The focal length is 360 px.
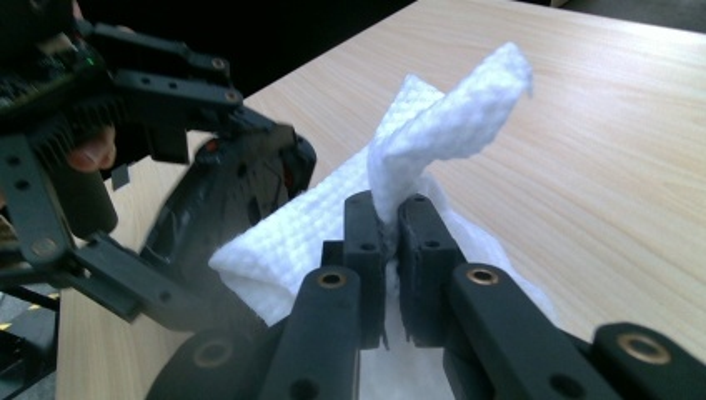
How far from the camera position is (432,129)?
0.087 m

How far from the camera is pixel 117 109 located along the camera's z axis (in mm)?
136

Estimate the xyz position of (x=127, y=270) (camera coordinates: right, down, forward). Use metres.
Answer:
(-0.063, 0.020, 0.101)

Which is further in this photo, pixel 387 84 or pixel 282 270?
pixel 387 84

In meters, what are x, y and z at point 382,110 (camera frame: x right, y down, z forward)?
(0.032, -0.094, 0.380)

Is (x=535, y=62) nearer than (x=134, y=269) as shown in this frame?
No

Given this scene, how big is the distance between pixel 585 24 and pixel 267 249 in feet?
1.445

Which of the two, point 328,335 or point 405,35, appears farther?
point 405,35

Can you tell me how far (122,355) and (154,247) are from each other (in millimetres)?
224

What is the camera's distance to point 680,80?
0.293m

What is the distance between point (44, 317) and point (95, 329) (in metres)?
1.287

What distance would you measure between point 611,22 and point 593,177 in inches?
8.75

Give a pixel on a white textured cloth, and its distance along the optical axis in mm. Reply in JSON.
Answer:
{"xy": [450, 125], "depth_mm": 85}

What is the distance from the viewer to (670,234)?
216 mm

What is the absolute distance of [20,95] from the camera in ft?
0.354

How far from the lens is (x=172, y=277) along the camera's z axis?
0.103 metres

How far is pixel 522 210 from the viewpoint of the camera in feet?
0.839

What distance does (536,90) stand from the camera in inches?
13.17
